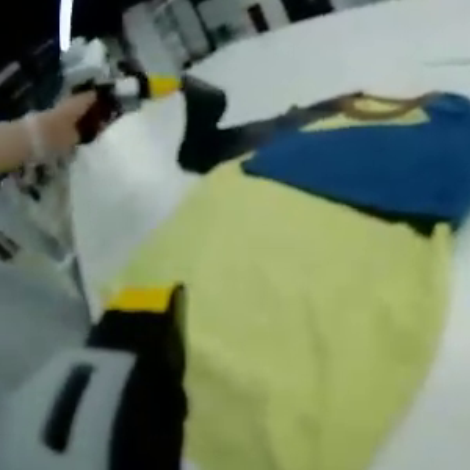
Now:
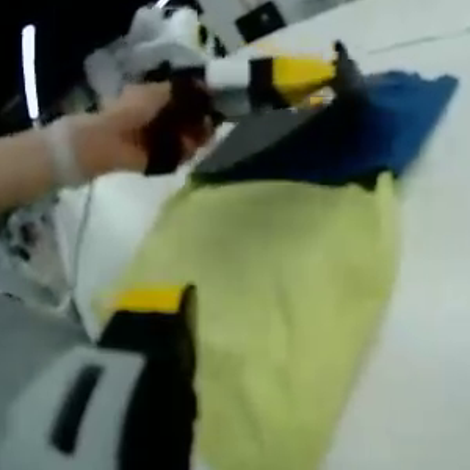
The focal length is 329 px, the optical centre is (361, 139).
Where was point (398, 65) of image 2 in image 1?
[459, 86]
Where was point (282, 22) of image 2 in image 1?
[329, 6]
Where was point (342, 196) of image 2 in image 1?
[391, 236]
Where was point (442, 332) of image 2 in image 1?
out of view
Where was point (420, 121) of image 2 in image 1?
out of view
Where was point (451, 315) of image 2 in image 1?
out of view
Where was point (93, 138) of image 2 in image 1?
moved
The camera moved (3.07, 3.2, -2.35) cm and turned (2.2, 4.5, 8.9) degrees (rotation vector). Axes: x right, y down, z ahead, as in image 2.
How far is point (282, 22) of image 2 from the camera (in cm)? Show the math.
Match in image 1: (329, 6)
Lens distortion: too large to triangulate
Depth by eye ≈ 271.5 cm
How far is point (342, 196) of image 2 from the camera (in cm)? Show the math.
Match in image 1: (391, 236)
Lens distortion: small
Without the rotation = (391, 236) rotated by (-2.2, -4.5, -8.9) degrees = (381, 245)
Disparity in y = 245 - 196 = 49 px
Pixels from centre = 245 - 139 = 106 px
Depth = (focal length × move down - pixels from centre × move ahead) / disparity = (329 × 3.2 - 106 × (-2.35)) / 49 = (1052.8 - (-249.1)) / 49 = 1301.9 / 49 = 26.6 cm
